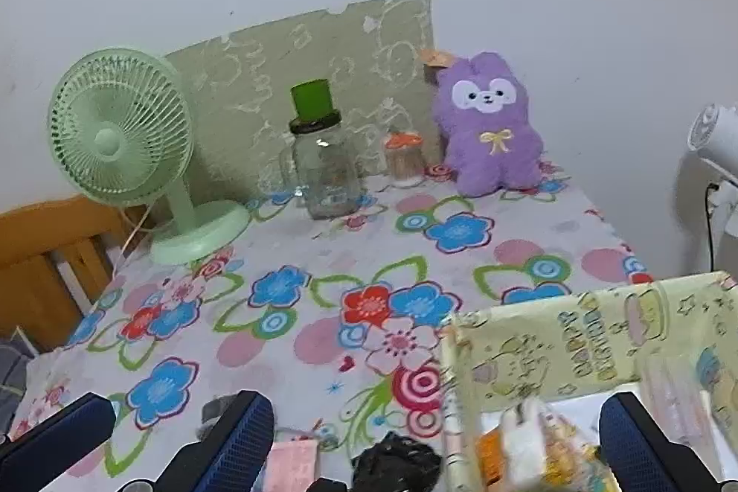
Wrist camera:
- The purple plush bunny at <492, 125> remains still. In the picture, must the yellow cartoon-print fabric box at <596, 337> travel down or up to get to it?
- up
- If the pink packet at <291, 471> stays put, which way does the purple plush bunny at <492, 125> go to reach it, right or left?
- left
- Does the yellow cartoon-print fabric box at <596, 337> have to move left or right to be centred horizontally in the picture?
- left
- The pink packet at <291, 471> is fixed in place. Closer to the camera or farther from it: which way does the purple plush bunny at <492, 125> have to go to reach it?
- closer
